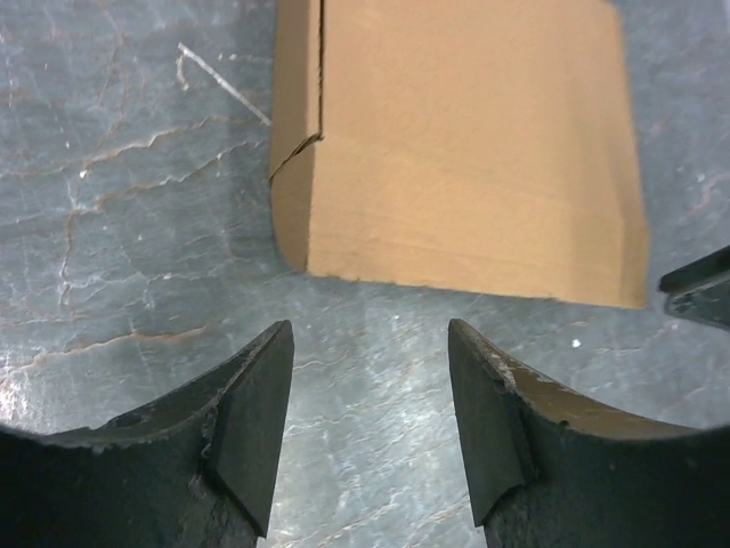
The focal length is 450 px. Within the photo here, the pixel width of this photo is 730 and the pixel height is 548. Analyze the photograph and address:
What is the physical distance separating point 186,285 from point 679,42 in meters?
0.651

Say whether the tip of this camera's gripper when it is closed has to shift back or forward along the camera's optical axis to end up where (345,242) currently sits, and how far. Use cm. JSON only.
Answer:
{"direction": "forward", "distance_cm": 4.5}

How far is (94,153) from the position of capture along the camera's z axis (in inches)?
8.07

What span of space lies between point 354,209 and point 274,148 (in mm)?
70

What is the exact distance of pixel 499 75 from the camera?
0.857 ft

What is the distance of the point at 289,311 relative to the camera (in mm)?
241

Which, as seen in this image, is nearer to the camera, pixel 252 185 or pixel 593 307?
pixel 252 185

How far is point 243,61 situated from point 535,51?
7.16 inches

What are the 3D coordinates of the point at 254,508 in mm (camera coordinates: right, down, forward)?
(-27, 54, 101)

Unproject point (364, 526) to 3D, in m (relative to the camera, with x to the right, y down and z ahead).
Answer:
(-0.004, 0.139, 0.243)

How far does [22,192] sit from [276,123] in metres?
0.120

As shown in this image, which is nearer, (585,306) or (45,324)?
(45,324)

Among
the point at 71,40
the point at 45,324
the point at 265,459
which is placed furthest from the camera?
the point at 71,40

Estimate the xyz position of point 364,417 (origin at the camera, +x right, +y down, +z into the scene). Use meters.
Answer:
(-0.004, 0.082, 0.253)

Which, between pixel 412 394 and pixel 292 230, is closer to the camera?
pixel 292 230

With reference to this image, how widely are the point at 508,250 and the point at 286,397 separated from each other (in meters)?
0.157

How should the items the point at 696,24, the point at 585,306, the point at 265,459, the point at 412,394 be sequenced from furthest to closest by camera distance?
the point at 696,24
the point at 585,306
the point at 412,394
the point at 265,459

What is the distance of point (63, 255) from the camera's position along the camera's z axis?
0.193 metres

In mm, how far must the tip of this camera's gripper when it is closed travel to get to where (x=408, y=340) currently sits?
132

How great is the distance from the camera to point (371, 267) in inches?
7.91

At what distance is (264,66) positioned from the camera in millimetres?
256

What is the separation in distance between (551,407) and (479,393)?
2.7 centimetres

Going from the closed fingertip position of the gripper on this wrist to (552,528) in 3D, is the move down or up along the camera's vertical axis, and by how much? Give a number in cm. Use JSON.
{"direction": "down", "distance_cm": 2.1}

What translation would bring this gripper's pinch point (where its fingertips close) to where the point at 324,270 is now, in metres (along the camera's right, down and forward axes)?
(-0.018, -0.021, 0.039)

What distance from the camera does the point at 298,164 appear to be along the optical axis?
0.204 m

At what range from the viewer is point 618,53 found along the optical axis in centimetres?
33.7

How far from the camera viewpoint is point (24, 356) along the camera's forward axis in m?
0.181
